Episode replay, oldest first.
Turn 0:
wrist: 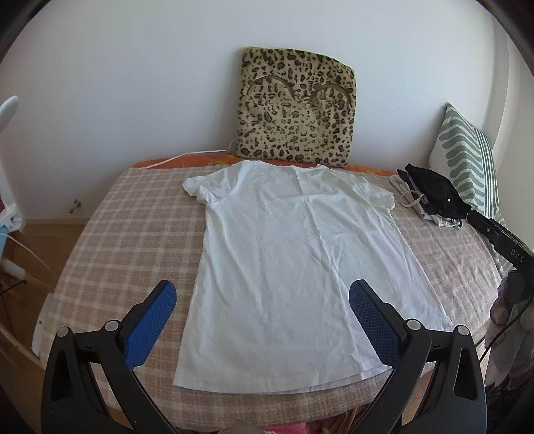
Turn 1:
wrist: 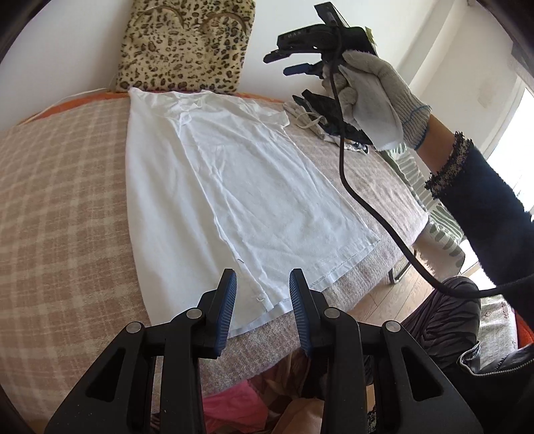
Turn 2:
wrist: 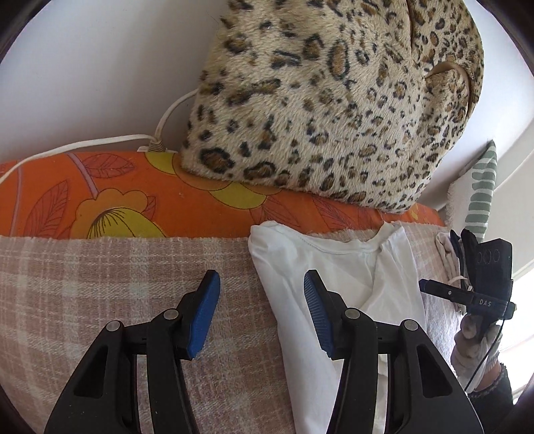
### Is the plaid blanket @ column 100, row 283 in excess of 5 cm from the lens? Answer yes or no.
Yes.

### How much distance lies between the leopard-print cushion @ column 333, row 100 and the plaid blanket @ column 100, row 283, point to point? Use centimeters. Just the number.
20.9

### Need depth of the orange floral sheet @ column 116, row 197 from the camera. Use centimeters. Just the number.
12.3

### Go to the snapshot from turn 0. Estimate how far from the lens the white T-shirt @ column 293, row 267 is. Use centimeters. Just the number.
31.4

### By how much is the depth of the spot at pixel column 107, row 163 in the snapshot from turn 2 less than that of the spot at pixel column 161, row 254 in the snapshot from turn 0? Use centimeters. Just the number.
18.3

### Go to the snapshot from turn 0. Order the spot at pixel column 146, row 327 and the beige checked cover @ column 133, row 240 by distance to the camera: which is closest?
spot at pixel column 146, row 327

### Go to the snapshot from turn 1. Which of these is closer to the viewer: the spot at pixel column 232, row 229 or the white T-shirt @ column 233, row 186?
spot at pixel column 232, row 229

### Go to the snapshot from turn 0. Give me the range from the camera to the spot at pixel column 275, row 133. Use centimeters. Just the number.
57.4

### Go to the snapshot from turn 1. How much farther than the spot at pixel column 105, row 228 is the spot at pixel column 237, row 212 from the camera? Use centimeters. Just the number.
7.3

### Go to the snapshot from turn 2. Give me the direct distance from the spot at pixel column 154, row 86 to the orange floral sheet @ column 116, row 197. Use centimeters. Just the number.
10.0

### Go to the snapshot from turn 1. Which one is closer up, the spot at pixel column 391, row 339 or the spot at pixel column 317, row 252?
spot at pixel column 391, row 339

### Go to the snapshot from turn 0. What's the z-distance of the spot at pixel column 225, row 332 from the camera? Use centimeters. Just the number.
22.6

